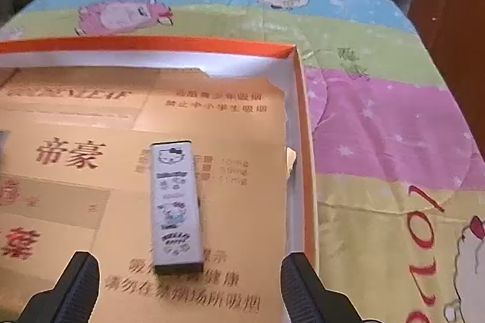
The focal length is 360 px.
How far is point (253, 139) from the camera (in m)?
0.233
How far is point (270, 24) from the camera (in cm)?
36.4
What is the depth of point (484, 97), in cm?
50.1
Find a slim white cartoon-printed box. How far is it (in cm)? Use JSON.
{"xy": [176, 206], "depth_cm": 18.7}
